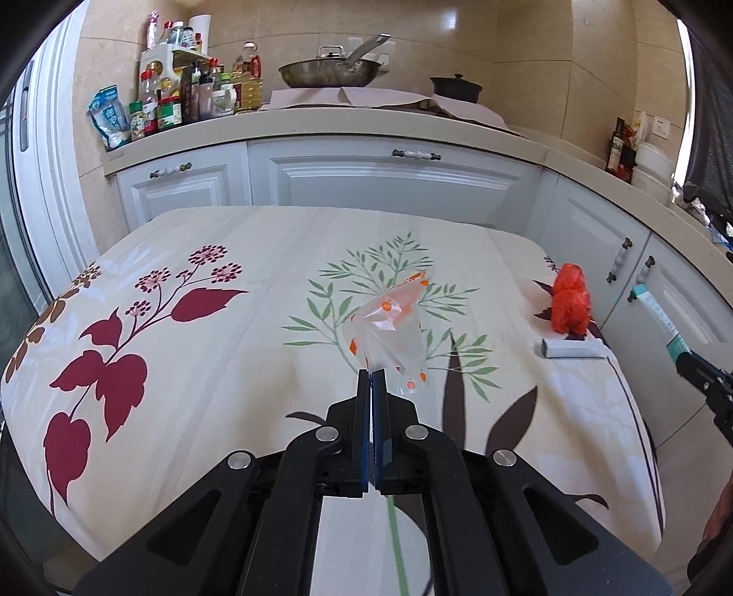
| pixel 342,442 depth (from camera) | 3 inches |
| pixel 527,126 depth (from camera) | 31 inches |
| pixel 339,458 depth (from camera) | 3 inches |
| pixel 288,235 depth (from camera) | 15 inches |
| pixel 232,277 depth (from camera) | 11 inches |
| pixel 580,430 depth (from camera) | 7 inches |
